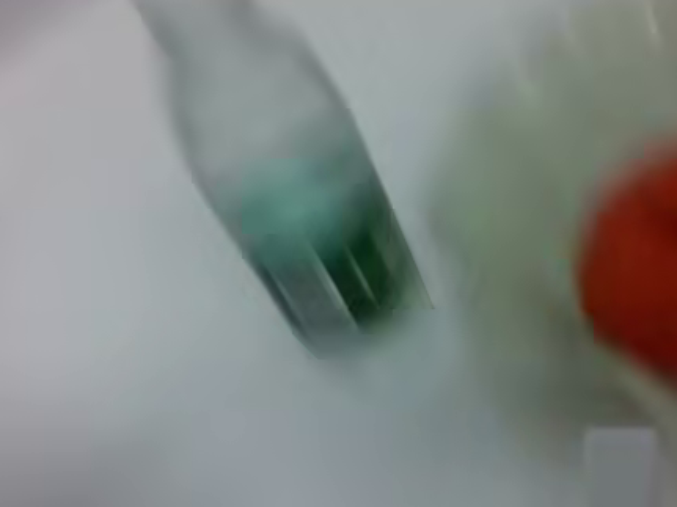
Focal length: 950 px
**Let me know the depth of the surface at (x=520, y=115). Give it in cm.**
about 37.0 cm

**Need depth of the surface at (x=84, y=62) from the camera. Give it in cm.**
about 52.4 cm

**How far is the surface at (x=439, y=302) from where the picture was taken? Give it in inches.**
about 14.3 in

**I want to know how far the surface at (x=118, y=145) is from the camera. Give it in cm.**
about 48.0 cm

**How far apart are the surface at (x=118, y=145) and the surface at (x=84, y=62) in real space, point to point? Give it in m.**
about 0.071 m

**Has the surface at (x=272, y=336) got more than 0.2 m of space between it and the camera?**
yes

